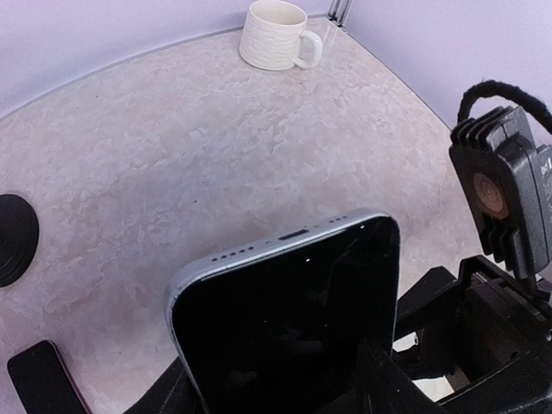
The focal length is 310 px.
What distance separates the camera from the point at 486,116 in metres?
0.081

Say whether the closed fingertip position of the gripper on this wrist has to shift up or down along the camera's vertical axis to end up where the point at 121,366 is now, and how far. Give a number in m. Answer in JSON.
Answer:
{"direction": "down", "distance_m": 0.097}

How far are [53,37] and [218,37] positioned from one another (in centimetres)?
28.1

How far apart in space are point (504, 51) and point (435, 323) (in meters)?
0.512

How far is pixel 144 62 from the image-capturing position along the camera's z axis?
41.4cm

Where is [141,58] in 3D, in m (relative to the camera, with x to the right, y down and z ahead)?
(-0.217, -0.240, 0.417)

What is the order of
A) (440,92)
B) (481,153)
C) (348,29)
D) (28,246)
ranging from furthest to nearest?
1. (348,29)
2. (440,92)
3. (28,246)
4. (481,153)

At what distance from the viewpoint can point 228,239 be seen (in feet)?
1.019

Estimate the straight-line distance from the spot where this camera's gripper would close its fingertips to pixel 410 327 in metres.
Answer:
0.063

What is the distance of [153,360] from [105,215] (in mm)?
161

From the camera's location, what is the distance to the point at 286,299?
76 mm

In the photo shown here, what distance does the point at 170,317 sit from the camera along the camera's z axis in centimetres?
6.8

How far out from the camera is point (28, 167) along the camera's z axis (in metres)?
0.299

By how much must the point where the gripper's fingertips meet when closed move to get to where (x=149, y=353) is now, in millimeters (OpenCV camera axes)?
(-119, 84, 149)

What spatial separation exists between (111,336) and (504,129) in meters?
0.317

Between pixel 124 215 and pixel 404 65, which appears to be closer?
pixel 124 215

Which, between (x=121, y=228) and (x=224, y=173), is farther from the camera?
(x=224, y=173)

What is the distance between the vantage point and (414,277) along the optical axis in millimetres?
328

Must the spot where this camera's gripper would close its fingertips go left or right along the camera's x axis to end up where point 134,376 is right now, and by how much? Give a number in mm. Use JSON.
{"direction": "left", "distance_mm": 132}

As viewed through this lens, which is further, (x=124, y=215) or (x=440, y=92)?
(x=440, y=92)

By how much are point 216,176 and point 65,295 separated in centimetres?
21.4

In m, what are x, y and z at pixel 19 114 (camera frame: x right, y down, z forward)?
(-0.391, -0.142, 0.331)

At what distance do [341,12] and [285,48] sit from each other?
1.077 feet

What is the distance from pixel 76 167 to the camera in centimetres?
31.3

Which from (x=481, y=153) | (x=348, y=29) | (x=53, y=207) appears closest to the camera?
(x=481, y=153)

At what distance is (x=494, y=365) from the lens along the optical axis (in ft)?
0.310

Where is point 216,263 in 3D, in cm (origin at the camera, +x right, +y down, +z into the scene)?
(-1.4, 1.3, 7.0)
